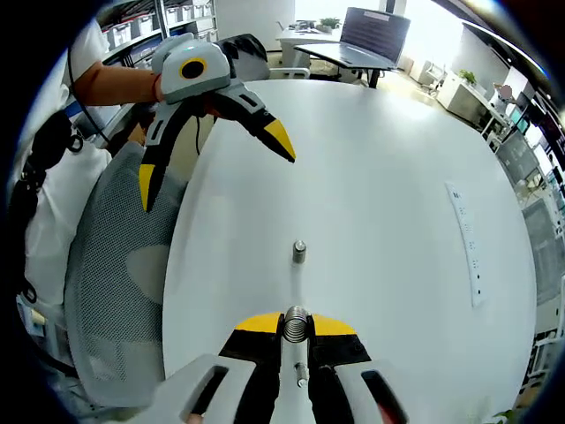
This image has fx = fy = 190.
Question: Please report the distance between the lens and the surface at (306, 184). Report lengths in centimetres.
Answer: 31.4

Question: what is distance between the surface at (306, 184) and the surface at (441, 301)
Report lengths in centimetres.
Answer: 31.9

Question: I need to know which of the surface at (416, 215) and the surface at (221, 303) is farther from the camera.
Answer: surface at (416, 215)

Question: Find the distance between the surface at (319, 252) and the camera. Report lengths in centimetres.
Answer: 26.5

Question: How far apart, point to point, are the surface at (416, 215) and the surface at (380, 347) in centimetres?
Answer: 23.4

Question: Depth to the surface at (441, 301), please. Report lengths in centimetres.
Answer: 22.4

Question: How far apart are the surface at (319, 252) and the surface at (221, 303) in real space, point to point in centimetres?
Answer: 15.8

